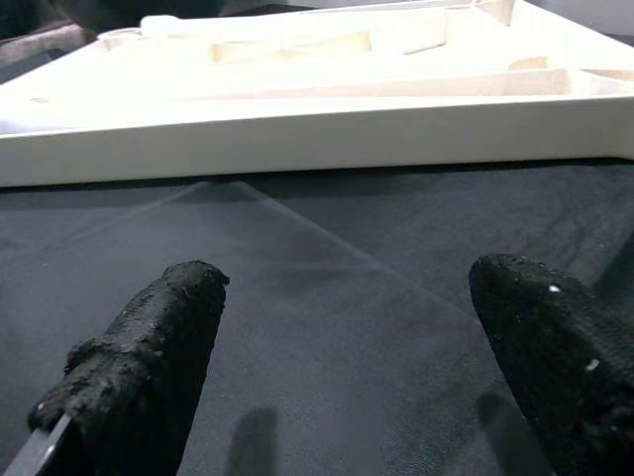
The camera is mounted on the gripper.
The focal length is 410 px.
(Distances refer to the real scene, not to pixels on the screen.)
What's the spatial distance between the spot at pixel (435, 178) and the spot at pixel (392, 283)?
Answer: 3 in
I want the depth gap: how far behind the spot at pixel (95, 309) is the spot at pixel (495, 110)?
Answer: 1 in
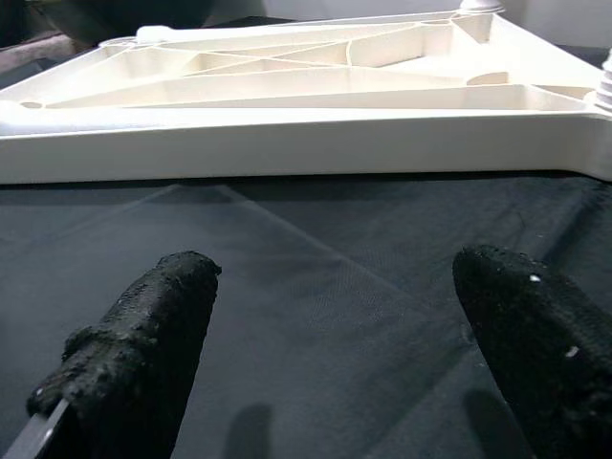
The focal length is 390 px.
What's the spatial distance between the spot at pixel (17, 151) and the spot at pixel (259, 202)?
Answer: 6 in
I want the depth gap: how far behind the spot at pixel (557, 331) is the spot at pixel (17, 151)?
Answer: 6 in
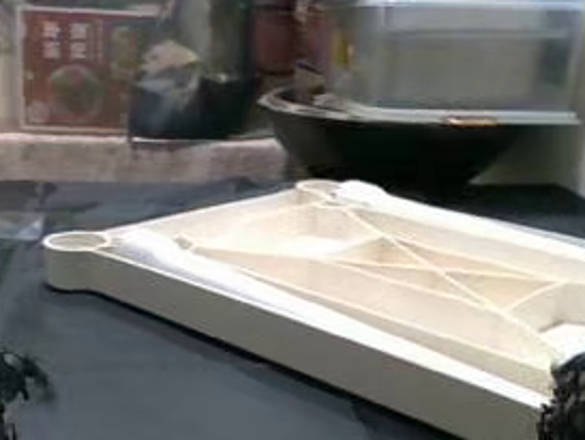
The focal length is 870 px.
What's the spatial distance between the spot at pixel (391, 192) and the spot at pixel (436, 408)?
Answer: 25 in
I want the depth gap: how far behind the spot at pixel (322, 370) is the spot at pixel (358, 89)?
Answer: 23 in
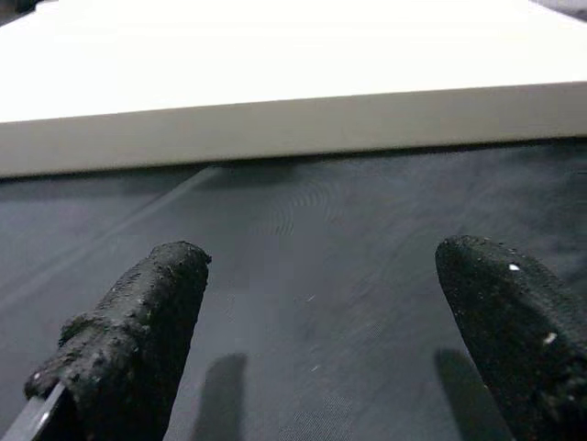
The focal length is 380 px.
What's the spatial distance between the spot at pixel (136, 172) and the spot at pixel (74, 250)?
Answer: 2 in
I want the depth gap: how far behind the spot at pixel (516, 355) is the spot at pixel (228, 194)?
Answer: 4 in
